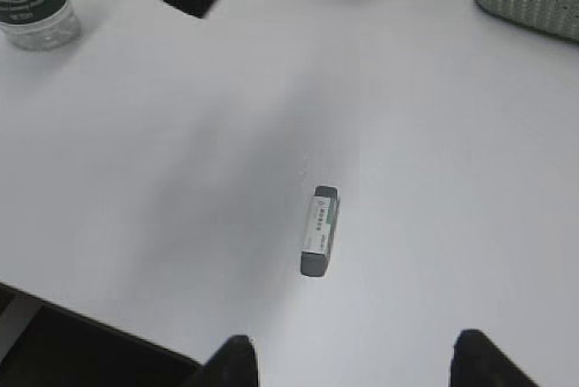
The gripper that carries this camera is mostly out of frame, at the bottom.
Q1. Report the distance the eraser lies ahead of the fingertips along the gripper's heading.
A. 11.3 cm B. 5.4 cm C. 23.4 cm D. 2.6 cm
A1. C

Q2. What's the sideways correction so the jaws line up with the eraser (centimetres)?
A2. left: 1.7 cm

